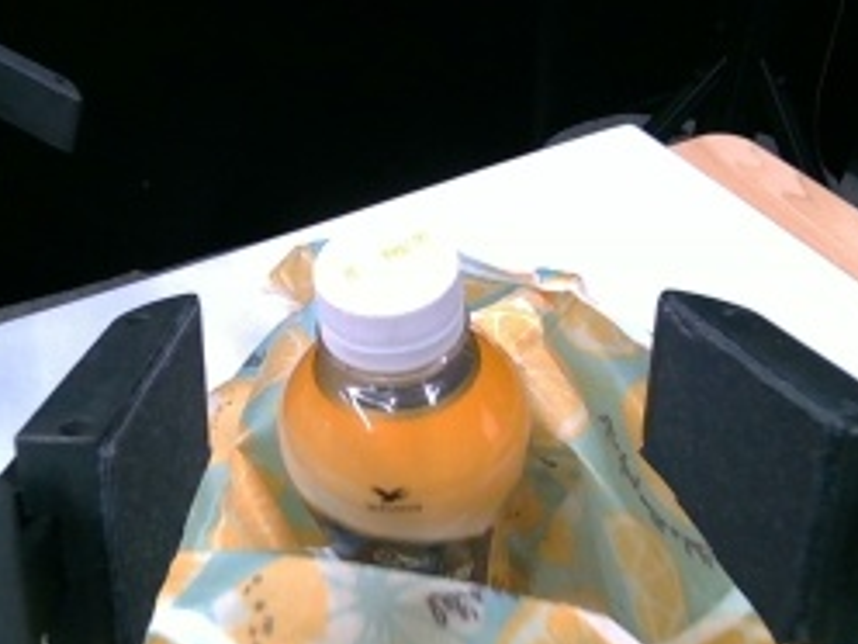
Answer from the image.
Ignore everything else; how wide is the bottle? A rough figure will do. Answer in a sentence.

The bottle has a width of 0.05 m.

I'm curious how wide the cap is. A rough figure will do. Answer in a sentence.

To fit around the cap, the fingers should spread 0.03 m.

